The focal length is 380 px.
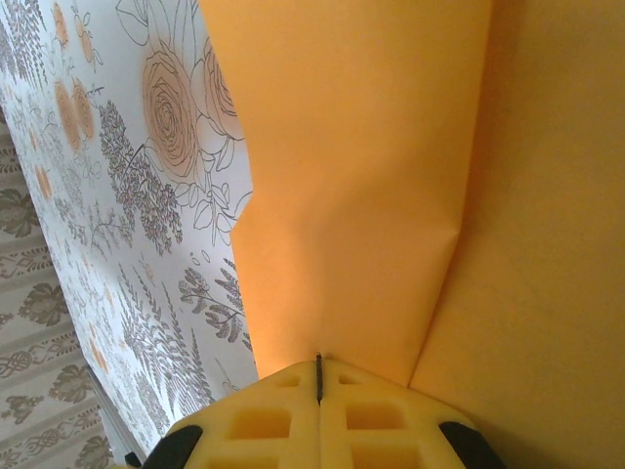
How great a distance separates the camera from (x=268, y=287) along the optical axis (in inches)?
3.86

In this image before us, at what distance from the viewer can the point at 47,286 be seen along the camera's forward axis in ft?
1.846

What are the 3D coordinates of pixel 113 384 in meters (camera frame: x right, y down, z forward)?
(-0.218, 0.162, 0.408)

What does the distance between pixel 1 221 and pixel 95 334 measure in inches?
9.98

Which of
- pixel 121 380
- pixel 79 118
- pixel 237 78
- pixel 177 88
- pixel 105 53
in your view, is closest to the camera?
pixel 237 78

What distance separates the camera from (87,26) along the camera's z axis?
0.155m

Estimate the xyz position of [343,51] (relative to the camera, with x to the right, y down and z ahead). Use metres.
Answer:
(0.005, -0.030, 0.062)

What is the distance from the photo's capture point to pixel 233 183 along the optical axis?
103 mm

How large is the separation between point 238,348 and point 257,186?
0.218 feet

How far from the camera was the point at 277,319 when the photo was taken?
0.325 ft

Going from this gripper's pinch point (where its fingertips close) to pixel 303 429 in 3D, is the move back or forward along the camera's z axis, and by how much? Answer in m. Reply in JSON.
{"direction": "back", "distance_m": 0.032}

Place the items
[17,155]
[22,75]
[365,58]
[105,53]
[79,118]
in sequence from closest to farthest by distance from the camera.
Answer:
[365,58] < [105,53] < [79,118] < [22,75] < [17,155]

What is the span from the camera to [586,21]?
0.040 meters

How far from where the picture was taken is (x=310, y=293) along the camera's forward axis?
87 millimetres

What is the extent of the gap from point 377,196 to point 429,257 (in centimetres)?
1.3

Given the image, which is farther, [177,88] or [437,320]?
[177,88]

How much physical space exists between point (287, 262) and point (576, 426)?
0.197 feet

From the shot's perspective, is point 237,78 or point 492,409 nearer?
point 492,409

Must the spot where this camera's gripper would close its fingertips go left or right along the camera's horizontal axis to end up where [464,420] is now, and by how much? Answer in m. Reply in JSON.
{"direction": "right", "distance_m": 0.024}

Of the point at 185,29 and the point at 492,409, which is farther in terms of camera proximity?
the point at 185,29

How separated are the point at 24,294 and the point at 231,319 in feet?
1.888

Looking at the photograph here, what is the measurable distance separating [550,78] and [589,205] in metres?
0.015

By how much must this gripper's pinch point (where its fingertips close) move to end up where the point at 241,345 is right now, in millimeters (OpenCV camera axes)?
(-26, 2, 35)

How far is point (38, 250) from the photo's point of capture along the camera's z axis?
54.9cm

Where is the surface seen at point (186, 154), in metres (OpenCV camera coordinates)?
(-0.041, -0.025, 0.119)

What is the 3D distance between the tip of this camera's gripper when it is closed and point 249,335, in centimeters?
2.8

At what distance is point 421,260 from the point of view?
6.3 centimetres
